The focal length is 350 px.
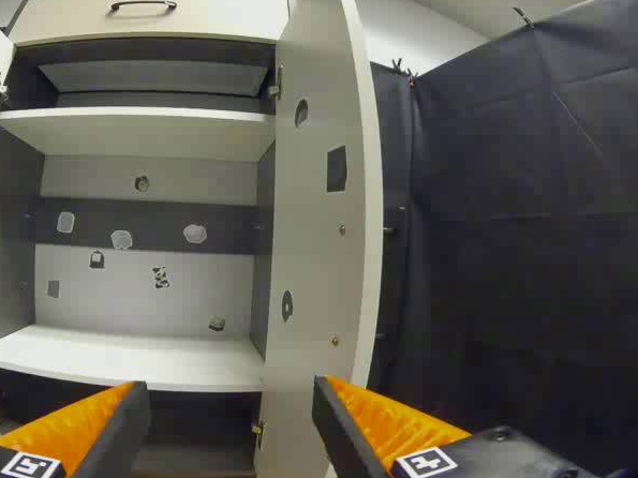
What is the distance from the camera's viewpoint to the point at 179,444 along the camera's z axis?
48.6 cm

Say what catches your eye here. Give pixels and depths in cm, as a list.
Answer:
- cabinet [130, 357]: 47.1 cm

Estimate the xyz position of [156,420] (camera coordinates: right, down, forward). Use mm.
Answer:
(-301, 431, 548)

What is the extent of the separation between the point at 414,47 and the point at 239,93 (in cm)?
144.0

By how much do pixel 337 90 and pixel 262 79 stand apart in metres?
0.452

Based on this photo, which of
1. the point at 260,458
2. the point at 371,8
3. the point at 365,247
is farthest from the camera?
the point at 371,8

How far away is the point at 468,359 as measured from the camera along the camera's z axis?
0.876 meters

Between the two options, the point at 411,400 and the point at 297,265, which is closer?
the point at 297,265

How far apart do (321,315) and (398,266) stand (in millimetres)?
895

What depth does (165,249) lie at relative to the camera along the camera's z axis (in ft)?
2.167

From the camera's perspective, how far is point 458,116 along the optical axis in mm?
1029

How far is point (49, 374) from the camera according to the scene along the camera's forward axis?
0.338m

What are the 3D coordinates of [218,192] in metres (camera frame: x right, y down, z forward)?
(-0.215, -0.115, 0.708)

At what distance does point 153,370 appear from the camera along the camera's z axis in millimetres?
438

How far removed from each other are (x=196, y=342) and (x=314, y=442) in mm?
418

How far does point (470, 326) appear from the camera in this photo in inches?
35.53

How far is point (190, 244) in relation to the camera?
0.679 meters

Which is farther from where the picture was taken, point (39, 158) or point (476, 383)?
point (476, 383)
